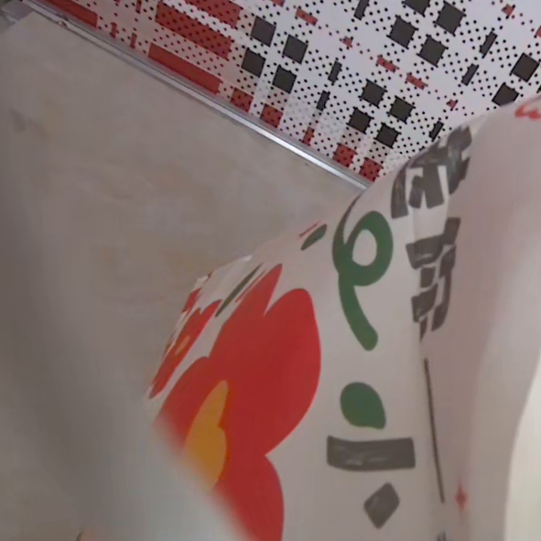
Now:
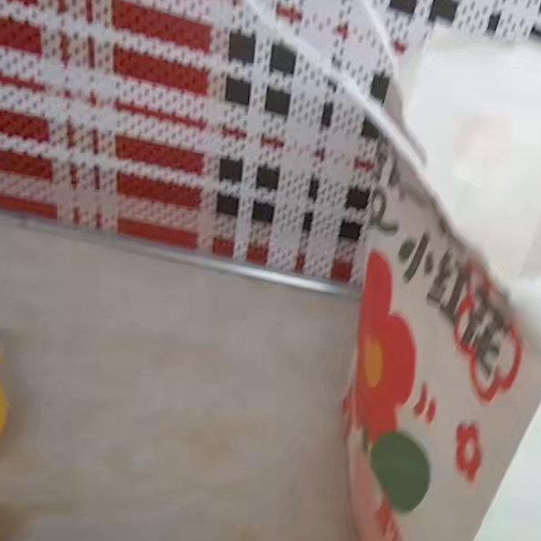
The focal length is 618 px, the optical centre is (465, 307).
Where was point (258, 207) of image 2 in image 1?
[281, 73]
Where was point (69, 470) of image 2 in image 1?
[65, 256]
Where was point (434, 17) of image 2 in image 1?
out of view
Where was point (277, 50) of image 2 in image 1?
out of view
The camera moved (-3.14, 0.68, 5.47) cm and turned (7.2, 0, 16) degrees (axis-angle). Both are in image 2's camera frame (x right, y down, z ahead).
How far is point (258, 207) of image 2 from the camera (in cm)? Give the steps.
Same point in image 1: (281, 73)
Lens distortion: small, but non-square pixels can throw off triangulation
Depth by eye ≈ 55.5 cm
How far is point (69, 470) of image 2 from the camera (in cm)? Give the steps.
Same point in image 1: (65, 256)
Lens distortion: small, but non-square pixels can throw off triangulation
Depth by eye ≈ 36.3 cm
